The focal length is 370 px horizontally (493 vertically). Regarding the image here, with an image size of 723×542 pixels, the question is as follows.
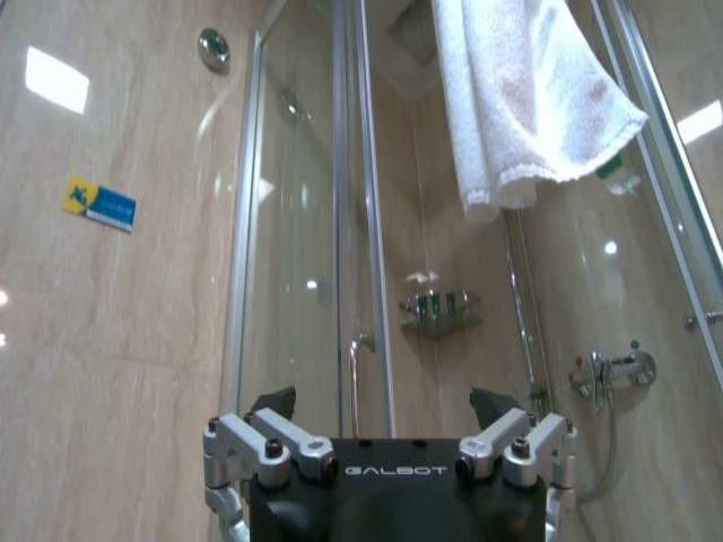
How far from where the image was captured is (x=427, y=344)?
4.864 feet

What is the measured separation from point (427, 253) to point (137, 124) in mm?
1139

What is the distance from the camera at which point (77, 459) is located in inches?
25.61

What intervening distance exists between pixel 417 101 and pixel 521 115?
1.440 m

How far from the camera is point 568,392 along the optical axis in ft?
3.639

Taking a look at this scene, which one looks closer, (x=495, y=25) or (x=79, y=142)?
(x=495, y=25)

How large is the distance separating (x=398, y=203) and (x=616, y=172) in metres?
1.182

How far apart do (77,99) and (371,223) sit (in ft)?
2.277

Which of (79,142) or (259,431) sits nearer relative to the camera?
(259,431)

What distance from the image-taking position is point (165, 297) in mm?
831

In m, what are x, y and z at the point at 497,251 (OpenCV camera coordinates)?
(0.496, -0.068, 1.375)

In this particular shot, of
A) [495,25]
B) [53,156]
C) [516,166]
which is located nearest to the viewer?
[516,166]

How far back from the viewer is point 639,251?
1.035 m

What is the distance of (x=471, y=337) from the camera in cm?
141.1

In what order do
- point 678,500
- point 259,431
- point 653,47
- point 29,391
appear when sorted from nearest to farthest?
1. point 259,431
2. point 29,391
3. point 678,500
4. point 653,47

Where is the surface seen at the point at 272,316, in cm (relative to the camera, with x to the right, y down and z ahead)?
(-20.3, 6.8, 81.9)

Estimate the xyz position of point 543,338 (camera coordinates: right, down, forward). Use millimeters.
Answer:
(586, 154, 1201)

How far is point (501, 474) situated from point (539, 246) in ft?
4.165

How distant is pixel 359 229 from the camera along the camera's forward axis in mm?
666

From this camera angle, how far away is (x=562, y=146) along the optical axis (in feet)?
1.513

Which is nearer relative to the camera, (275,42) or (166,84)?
(166,84)

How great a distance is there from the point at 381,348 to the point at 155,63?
84.3 cm

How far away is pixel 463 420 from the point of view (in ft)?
4.518
